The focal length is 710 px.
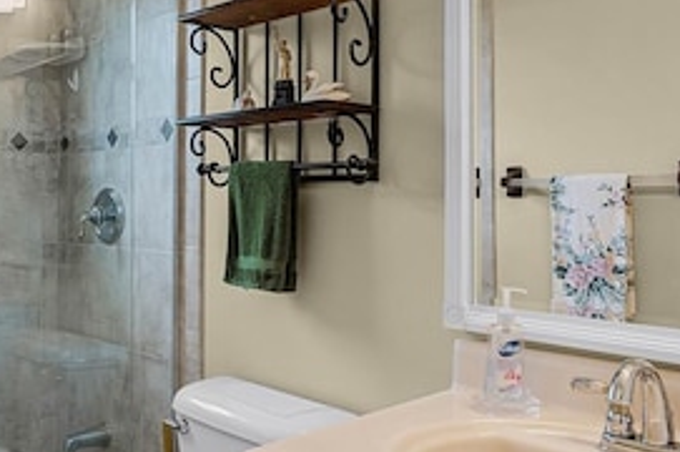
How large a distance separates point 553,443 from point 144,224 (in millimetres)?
1254

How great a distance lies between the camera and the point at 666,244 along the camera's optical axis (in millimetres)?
1109

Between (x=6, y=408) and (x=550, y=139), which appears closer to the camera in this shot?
(x=550, y=139)

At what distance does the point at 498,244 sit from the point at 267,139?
0.63 m

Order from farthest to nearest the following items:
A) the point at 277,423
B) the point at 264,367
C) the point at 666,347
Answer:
the point at 264,367
the point at 277,423
the point at 666,347

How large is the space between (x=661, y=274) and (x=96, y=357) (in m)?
1.42

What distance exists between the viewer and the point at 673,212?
1.10 meters

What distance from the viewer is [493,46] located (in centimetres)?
128

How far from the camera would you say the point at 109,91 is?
6.12 ft

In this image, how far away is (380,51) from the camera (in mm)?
1431

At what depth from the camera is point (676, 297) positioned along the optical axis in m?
1.10

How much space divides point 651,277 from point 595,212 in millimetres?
125

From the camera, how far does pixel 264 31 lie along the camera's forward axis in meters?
1.66

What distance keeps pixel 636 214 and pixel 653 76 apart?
20 cm

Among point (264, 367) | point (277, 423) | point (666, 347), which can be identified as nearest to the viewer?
point (666, 347)

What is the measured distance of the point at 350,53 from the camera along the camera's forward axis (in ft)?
4.86

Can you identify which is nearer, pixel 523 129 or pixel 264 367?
pixel 523 129

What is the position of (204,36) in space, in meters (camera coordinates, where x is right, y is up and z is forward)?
(-0.36, 0.49, 1.80)

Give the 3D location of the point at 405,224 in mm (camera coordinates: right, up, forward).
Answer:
(116, 4, 1406)

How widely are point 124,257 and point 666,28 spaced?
1408 millimetres

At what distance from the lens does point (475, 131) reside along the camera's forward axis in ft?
4.25

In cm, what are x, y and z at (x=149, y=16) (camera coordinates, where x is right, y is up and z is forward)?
(-54, 58, 190)

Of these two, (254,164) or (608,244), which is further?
(254,164)
